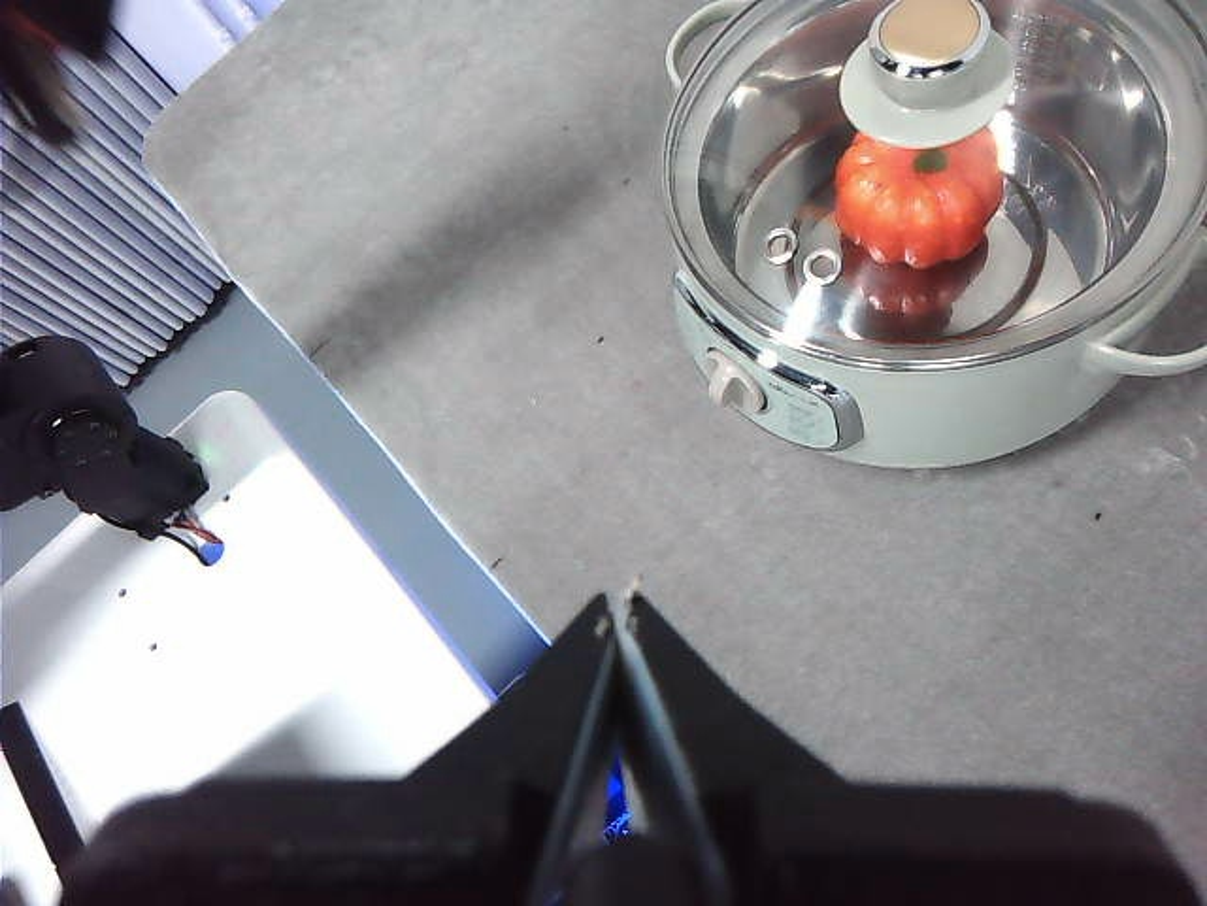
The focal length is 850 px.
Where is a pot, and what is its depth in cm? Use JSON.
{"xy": [991, 350], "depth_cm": 34.1}
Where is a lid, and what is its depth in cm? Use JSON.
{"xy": [1100, 127], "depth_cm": 41.7}
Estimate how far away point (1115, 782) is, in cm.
39.1
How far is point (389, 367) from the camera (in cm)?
58.1
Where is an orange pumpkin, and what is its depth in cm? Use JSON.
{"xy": [915, 208], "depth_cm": 41.2}
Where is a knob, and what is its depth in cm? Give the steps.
Location: (730, 385)
Edge pixels: (705, 361), (756, 412)
Apparent span = √((756 − 705)² + (412 − 361)²) = 72 px
True span ≈ 3.5 cm
Depth = focal length × true span / apparent span = 850 × 3.5 / 72 = 41.3 cm
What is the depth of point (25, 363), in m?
0.452
